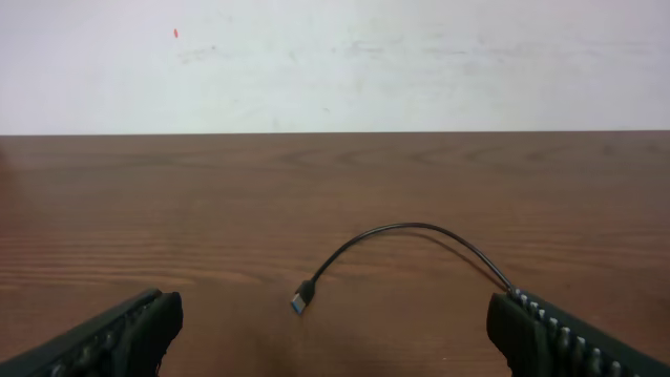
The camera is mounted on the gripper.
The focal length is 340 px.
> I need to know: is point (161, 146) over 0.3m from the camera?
Yes
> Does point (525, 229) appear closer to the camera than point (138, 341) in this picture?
No
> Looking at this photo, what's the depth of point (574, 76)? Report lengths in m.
0.585
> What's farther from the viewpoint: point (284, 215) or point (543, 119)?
point (543, 119)
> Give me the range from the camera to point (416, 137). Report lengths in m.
0.603
